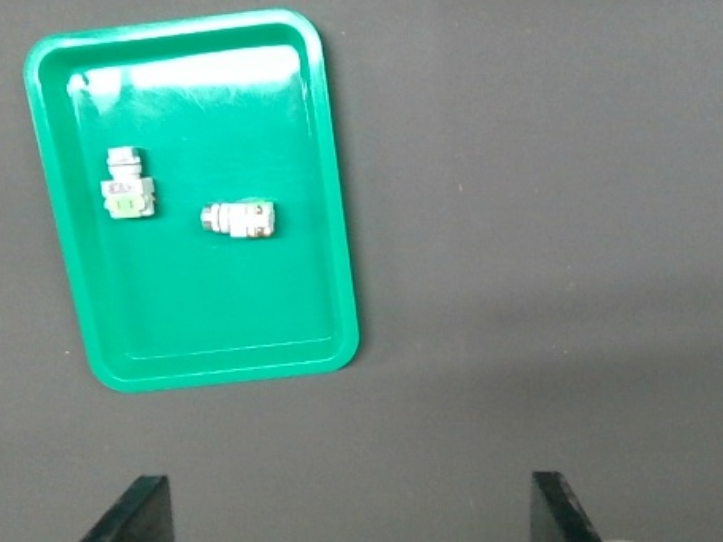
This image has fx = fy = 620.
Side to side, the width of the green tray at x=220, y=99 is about 26.5 centimetres.
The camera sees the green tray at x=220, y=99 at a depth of 56.8 centimetres.
